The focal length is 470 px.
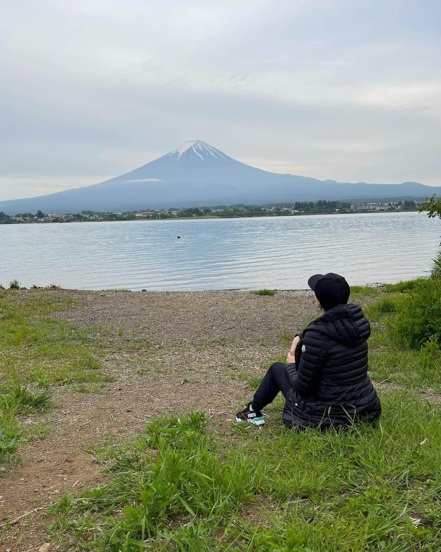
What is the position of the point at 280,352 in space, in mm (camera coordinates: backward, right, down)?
(-7941, 1015, 1291)

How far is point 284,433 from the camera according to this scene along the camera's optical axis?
4.00 m

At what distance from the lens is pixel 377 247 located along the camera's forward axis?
41.7 m

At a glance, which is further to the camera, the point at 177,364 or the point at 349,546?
the point at 177,364

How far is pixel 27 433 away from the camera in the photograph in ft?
14.2

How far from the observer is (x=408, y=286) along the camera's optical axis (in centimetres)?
1496

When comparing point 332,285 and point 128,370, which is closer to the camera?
point 332,285

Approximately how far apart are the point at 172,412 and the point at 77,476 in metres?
1.58

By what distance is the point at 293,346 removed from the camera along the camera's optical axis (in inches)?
179

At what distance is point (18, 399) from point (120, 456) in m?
1.98

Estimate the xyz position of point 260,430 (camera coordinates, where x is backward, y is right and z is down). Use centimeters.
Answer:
(-425, 36, 140)

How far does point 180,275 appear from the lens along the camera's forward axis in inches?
1045

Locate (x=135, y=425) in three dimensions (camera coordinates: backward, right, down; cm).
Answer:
(-454, -82, 144)

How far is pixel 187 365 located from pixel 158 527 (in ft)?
14.8

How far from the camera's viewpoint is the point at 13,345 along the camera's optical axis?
8391 mm

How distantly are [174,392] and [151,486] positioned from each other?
115 inches

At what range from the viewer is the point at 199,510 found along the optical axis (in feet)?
9.34

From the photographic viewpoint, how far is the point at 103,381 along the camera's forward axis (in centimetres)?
627

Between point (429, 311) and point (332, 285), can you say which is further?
point (429, 311)

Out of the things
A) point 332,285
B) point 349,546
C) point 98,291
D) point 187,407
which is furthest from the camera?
point 98,291

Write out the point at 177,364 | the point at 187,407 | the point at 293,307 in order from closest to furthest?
the point at 187,407, the point at 177,364, the point at 293,307

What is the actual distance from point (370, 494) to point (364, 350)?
1179 millimetres

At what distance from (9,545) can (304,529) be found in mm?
1676
